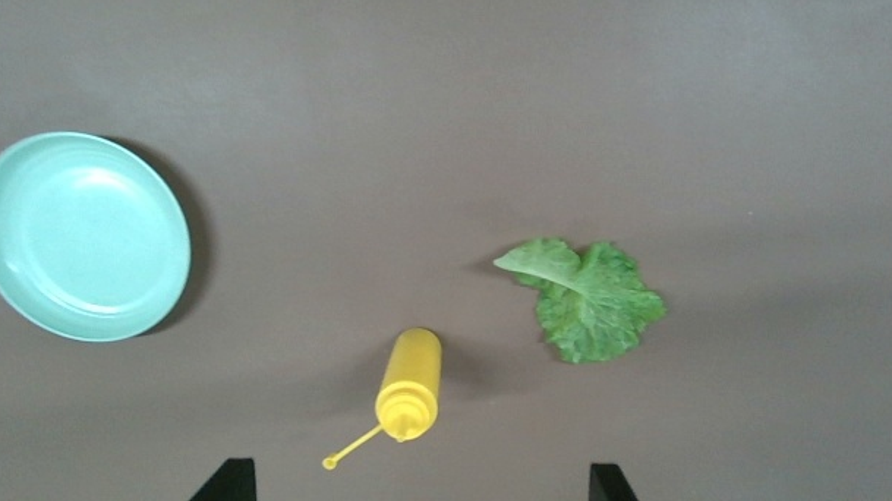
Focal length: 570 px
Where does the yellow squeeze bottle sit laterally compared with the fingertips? 3.2 centimeters to the left
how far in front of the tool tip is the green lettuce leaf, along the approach 37.5 centimeters
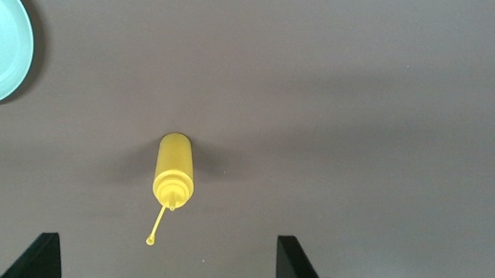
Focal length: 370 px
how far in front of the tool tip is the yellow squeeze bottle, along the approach 26.4 centimeters
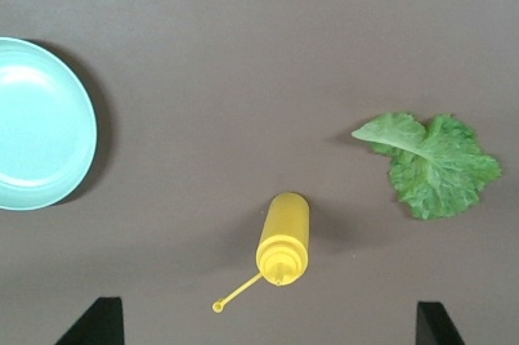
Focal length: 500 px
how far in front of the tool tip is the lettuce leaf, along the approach 38.7 centimeters
